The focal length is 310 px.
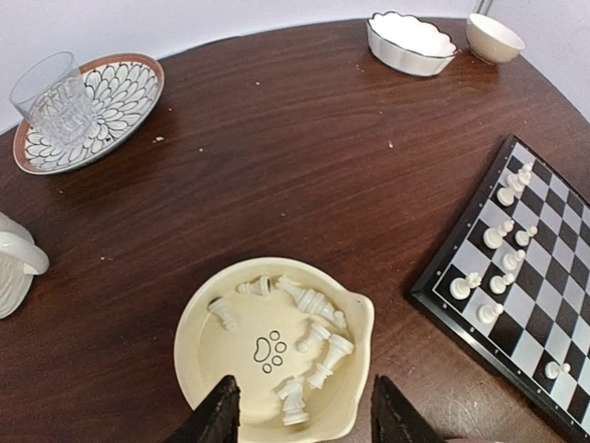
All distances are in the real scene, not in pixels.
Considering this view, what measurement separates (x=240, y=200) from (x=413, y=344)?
19.3 cm

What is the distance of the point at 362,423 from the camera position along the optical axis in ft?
0.646

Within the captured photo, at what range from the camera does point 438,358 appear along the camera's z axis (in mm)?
221

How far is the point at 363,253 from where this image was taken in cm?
26.0

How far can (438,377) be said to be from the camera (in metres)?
0.214

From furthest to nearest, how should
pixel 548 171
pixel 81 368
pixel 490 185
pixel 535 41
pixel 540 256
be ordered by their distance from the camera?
pixel 535 41
pixel 548 171
pixel 490 185
pixel 540 256
pixel 81 368

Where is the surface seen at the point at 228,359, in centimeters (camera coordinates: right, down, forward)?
(-5.3, 9.1, 20.3)

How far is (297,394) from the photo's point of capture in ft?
0.625

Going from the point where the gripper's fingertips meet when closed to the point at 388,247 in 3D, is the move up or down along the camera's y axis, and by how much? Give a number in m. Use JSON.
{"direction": "up", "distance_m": 0.038}

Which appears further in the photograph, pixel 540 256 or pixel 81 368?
pixel 540 256

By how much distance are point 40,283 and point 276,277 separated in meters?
0.233

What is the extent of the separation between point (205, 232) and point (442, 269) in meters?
0.204

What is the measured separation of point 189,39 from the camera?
397mm

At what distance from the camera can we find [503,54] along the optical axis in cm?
40.4

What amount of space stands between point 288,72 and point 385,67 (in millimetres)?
143

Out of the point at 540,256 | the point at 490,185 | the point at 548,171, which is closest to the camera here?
the point at 540,256

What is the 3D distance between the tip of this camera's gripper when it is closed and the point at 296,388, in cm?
11.4

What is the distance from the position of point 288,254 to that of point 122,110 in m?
0.269

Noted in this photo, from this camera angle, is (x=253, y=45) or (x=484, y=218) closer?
(x=484, y=218)

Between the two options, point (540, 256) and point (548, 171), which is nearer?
point (540, 256)

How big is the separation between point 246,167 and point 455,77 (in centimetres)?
36.4

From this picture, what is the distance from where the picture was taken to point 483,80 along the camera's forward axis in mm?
415

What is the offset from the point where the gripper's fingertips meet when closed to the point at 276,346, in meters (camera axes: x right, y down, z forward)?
(-0.020, 0.029, 0.117)

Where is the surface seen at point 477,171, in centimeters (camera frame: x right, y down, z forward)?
(20.1, -6.8, 31.5)

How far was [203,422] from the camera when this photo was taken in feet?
0.211

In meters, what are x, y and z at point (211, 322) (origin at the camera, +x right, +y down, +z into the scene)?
(-0.067, 0.067, 0.212)

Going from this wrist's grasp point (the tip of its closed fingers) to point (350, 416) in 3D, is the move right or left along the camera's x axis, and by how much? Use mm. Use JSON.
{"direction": "right", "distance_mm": 27}
